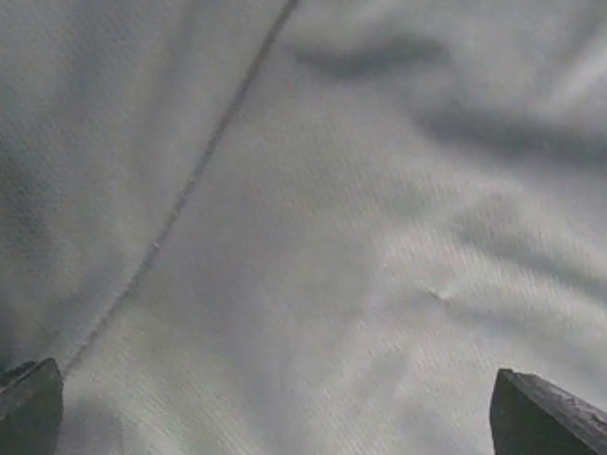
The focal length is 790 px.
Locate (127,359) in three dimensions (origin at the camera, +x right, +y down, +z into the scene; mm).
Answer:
(-39, 29, 170)

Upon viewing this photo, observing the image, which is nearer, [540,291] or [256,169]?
[256,169]

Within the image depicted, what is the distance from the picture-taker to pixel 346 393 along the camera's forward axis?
0.196m

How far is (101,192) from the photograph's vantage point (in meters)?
0.161

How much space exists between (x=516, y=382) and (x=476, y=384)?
0.263ft

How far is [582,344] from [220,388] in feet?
0.361

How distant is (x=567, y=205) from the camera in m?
0.214

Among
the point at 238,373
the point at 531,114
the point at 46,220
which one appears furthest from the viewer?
the point at 531,114

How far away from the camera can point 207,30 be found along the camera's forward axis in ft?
0.537

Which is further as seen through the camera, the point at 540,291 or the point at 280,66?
the point at 540,291

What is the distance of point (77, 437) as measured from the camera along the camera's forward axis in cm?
16.8

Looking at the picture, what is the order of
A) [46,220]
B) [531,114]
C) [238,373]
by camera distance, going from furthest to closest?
1. [531,114]
2. [238,373]
3. [46,220]

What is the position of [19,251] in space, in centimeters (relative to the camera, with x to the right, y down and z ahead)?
(-5.7, 0.5, 15.6)

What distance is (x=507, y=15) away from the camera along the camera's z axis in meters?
0.194

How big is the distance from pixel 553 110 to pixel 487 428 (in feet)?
0.288

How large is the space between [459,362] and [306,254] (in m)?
0.057

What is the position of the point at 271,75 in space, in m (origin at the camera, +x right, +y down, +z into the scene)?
(-0.007, -0.032, 0.171)

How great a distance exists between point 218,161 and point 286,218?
2.1cm

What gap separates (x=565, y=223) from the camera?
21.5cm

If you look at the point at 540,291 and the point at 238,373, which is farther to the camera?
the point at 540,291

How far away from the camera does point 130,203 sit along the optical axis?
163mm

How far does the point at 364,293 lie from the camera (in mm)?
192

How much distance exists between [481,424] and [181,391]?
89 mm
